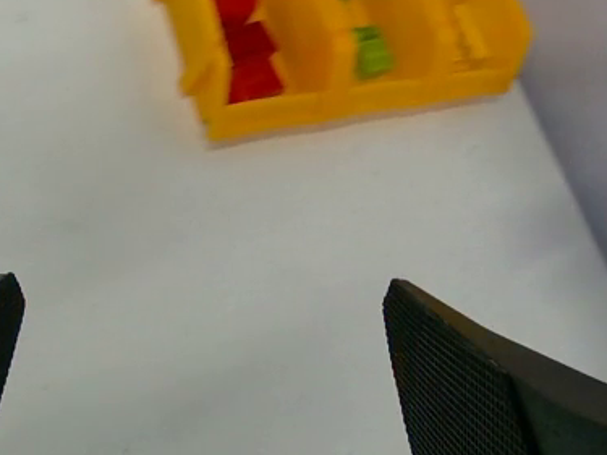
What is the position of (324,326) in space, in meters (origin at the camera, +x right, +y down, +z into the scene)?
(0.016, 0.082, 0.539)

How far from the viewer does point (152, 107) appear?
1.666 ft

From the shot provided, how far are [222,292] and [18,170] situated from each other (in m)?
0.180

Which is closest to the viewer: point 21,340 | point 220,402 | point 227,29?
point 21,340

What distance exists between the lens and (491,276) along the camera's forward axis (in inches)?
25.76

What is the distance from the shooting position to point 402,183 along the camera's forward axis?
626 mm

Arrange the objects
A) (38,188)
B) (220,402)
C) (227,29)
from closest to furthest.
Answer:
(38,188) < (220,402) < (227,29)

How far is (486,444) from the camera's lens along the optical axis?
9.8 centimetres

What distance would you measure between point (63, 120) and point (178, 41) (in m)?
0.126

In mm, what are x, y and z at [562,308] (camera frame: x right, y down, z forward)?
(267, 84, 695)

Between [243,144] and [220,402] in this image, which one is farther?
[243,144]

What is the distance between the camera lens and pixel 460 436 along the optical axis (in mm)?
108

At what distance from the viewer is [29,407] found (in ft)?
1.329

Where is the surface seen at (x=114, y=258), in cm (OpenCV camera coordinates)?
(-14.1, 2.3, 45.9)

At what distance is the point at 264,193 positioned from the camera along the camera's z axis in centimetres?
54.2

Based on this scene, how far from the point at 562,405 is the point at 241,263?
17.25 inches

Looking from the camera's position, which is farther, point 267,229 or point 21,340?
point 267,229

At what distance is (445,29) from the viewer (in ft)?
1.941

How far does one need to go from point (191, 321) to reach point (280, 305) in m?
0.080

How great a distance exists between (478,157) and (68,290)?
0.448 meters

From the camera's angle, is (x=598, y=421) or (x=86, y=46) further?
(x=86, y=46)

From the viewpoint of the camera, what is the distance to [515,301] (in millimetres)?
663

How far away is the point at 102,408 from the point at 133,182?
0.170 m
